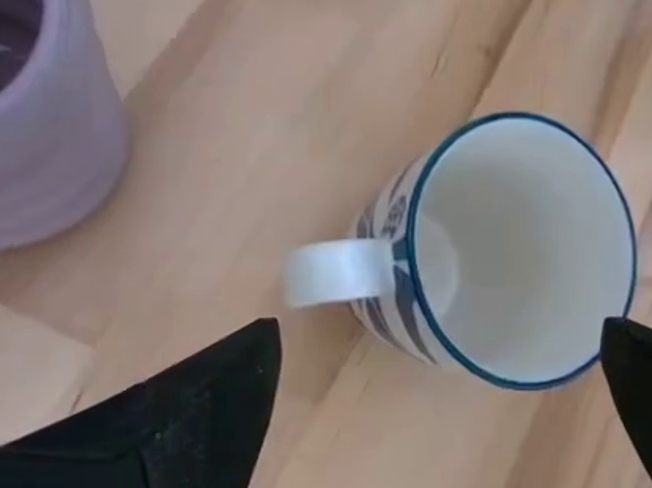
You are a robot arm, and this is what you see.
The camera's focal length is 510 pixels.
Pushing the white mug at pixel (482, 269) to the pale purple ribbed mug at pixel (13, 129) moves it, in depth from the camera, closer
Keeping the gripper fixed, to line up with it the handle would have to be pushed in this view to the right.
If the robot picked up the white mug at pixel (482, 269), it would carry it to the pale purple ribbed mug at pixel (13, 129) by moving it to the left in the frame.
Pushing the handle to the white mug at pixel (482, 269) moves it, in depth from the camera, farther
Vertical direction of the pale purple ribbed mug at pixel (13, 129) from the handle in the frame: up
